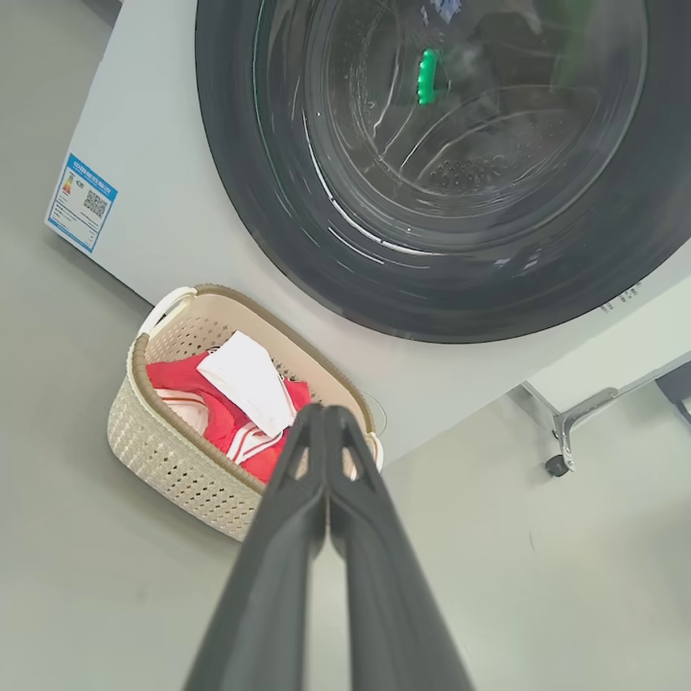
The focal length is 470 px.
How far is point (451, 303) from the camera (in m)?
0.510
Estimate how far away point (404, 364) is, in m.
0.621
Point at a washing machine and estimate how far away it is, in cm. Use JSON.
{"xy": [453, 171], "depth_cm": 49.9}
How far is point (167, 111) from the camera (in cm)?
49.5
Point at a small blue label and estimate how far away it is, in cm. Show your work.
Pixel: (85, 195)
Edge pixels: (68, 236), (93, 172)
Size in pixels = √((93 − 68)² + (236 − 172)²) = 69 px
Real size ≈ 8.6 cm
Depth = focal length × real size ÷ size in pixels = 470 × 8.6 ÷ 69 = 58.6 cm
